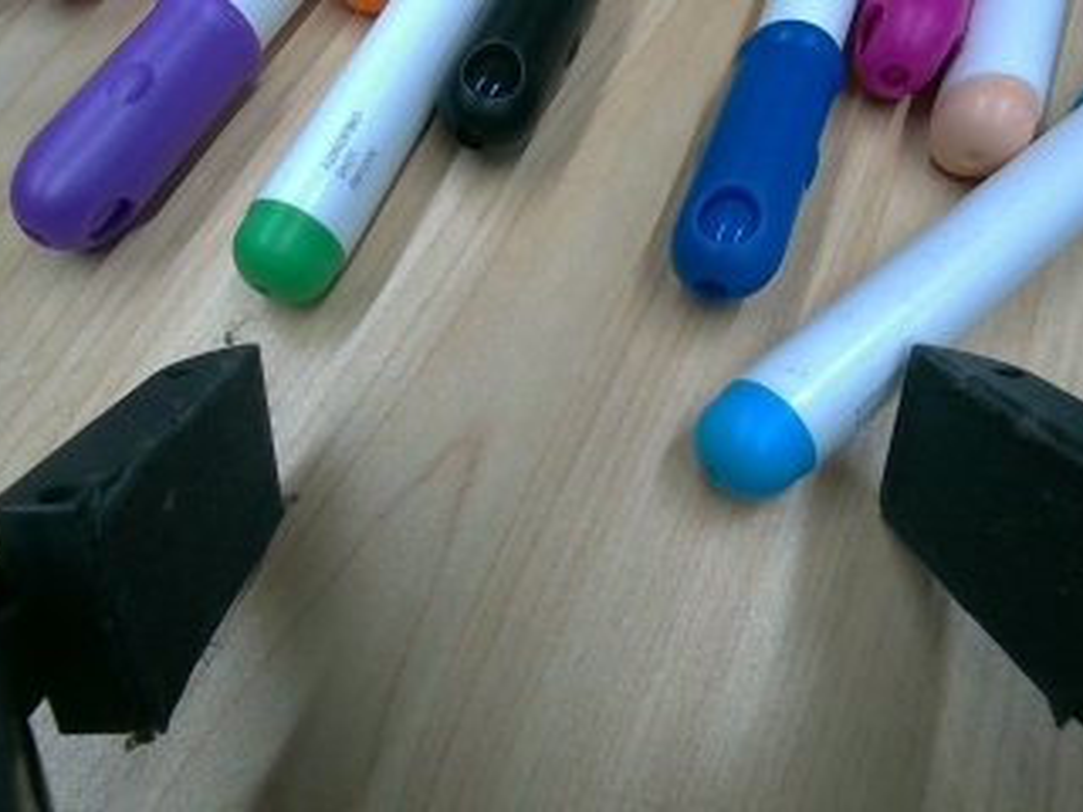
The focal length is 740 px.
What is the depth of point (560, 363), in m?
0.108
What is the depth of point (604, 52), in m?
0.135
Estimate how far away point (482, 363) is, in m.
0.108
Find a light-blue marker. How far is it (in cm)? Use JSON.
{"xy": [932, 285], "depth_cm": 9.9}
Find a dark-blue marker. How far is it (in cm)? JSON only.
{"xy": [759, 160], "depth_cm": 10.3}
